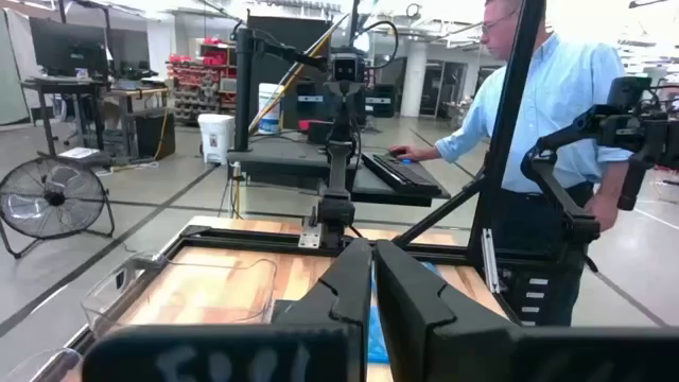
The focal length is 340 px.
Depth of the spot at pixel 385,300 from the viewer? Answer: Around 0.09 metres.
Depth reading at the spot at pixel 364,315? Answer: Around 0.06 metres.
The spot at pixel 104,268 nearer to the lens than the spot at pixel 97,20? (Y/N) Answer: Y.
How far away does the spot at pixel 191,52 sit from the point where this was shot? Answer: Around 4.54 metres.
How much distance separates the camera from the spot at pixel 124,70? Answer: Around 4.16 metres.
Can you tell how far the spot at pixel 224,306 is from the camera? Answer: Around 0.64 metres.
